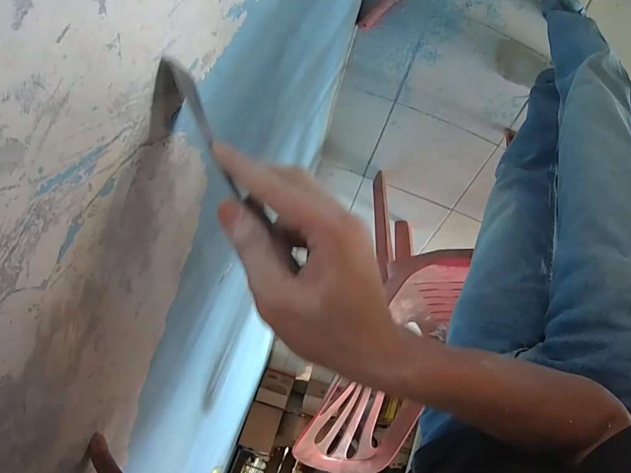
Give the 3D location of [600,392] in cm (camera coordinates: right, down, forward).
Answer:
(21.5, 10.4, 21.1)

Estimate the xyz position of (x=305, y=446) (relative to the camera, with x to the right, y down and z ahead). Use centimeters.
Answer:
(-1.7, 42.9, 70.7)

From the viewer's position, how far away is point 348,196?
52.12 inches

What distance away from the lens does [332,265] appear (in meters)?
0.184

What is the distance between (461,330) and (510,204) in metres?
0.219

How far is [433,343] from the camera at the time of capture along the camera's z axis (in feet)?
0.706

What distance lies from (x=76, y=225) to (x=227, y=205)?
8.1 cm

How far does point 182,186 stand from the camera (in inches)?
11.09

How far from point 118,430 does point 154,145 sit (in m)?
0.258

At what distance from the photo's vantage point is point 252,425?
10.627ft

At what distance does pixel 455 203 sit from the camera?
119.6 centimetres

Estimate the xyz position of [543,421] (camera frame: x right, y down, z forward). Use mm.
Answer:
(156, 116, 202)

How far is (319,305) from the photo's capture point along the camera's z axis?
18.3 cm

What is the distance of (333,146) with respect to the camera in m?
1.158

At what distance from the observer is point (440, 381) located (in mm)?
199
